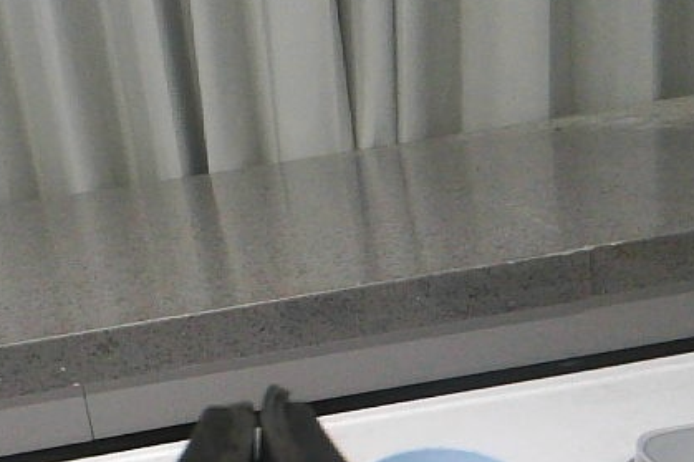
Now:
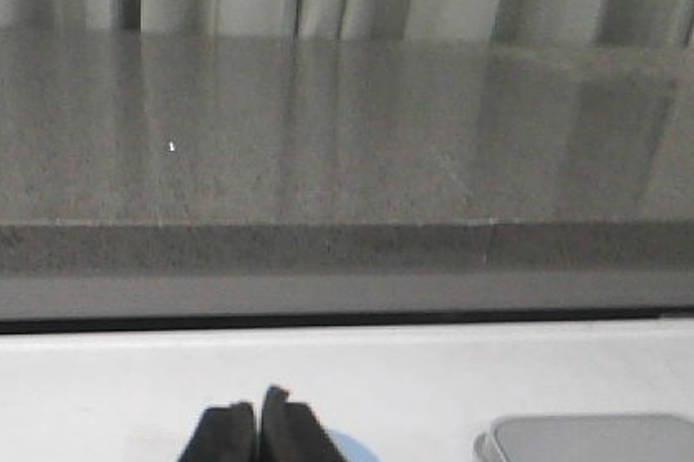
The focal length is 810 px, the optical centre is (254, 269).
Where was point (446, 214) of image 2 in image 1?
[537, 251]
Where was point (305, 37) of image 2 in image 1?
[365, 147]
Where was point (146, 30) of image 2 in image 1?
[214, 171]
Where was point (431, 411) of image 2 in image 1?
[569, 451]
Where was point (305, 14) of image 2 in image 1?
[361, 131]
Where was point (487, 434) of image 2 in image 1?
[636, 455]
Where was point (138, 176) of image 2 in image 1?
[221, 274]
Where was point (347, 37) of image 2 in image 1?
[405, 140]
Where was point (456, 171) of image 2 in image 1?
[540, 217]
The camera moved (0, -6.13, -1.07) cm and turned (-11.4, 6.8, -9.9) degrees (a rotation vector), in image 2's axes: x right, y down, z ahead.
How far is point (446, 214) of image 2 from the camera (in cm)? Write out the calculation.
In image 1: (537, 251)
Lens distortion: small
Corrected for the turn = (537, 251) rotated by (11.4, -6.8, 9.9) degrees = (450, 132)
Disparity in y = 132 − 214 = -82 px
Pixels from centre = 132 − 269 = -137 px
Depth = (focal length × move down − pixels from centre × move ahead) / disparity = (810 × (-6.13) − (-137) × (-1.07)) / (-82) = (-4965.3 − 146.59) / (-82) = -5111.89 / (-82) = 62.3 cm
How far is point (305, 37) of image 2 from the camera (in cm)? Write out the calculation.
In image 1: (365, 147)
Lens distortion: small
Corrected for the turn = (365, 147) rotated by (11.4, -6.8, 9.9) degrees = (306, -8)
Disparity in y = -8 − 37 = -45 px
Pixels from centre = -8 − 269 = -277 px
Depth = (focal length × move down − pixels from centre × move ahead) / disparity = (810 × (-6.13) − (-277) × (-1.07)) / (-45) = (-4965.3 − 296.39) / (-45) = -5261.69 / (-45) = 116.9 cm
